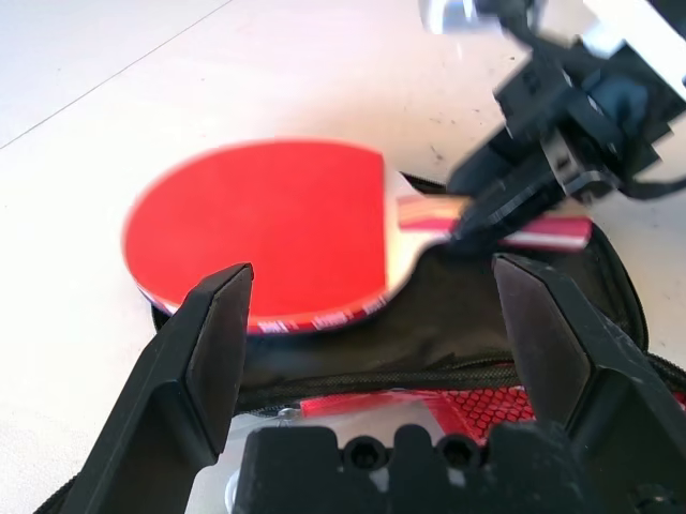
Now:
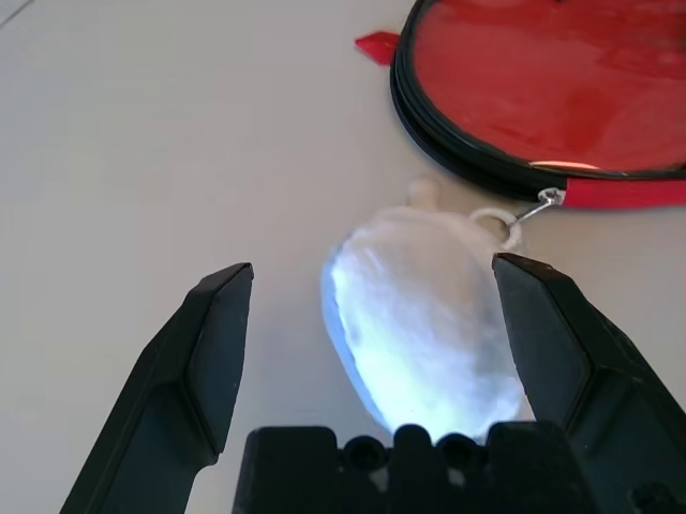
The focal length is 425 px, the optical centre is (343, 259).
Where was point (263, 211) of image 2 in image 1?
hidden
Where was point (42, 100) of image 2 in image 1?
out of view
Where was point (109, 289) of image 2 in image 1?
out of view
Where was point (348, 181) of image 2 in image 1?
hidden
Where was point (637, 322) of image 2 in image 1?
out of view
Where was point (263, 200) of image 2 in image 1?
hidden
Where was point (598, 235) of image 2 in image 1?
hidden
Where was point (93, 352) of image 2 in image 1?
out of view
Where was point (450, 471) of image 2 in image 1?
on the gripper
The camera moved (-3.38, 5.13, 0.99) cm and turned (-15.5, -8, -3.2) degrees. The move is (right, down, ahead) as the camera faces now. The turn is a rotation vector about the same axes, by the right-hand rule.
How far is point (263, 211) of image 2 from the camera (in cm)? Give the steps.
Same point in image 1: hidden, so can't triangulate
Depth by eye ~ 22.7 cm
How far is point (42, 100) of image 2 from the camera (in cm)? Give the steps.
Same point in image 1: out of view, so can't triangulate
Depth by eye ~ 28.2 cm
